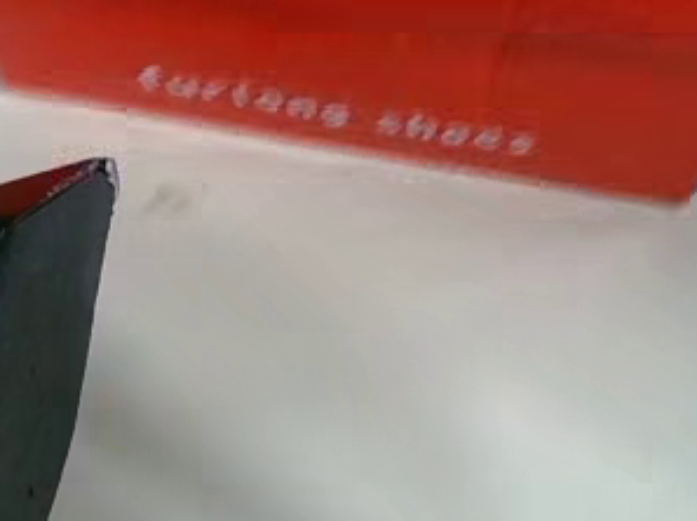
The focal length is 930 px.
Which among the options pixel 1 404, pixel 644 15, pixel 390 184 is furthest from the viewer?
pixel 390 184

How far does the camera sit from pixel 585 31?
19.0 cm

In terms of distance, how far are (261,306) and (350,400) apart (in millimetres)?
32

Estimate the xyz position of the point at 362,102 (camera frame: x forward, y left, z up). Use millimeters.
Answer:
(226, -3, 40)

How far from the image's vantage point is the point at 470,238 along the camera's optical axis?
0.771 ft

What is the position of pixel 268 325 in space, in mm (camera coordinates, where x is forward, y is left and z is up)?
(223, 19, -15)

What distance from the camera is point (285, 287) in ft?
0.748

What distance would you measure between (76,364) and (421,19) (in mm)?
130

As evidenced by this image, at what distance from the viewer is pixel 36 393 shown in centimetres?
7.9

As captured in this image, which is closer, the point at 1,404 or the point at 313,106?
the point at 1,404

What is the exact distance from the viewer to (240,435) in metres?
0.209

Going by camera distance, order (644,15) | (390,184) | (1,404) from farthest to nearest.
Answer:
(390,184) → (644,15) → (1,404)

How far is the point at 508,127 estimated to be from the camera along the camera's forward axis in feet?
0.735

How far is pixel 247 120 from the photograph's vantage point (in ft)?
0.799

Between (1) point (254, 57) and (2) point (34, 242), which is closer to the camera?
(2) point (34, 242)

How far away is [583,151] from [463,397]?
0.221ft

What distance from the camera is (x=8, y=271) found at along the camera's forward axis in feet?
0.238

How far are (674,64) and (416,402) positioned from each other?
0.094m

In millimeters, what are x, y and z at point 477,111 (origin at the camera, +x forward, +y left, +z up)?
(221, -31, 36)

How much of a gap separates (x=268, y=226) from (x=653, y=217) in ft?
0.325

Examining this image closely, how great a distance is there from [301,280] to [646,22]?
101 millimetres

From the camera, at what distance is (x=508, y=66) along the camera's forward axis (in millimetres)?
204
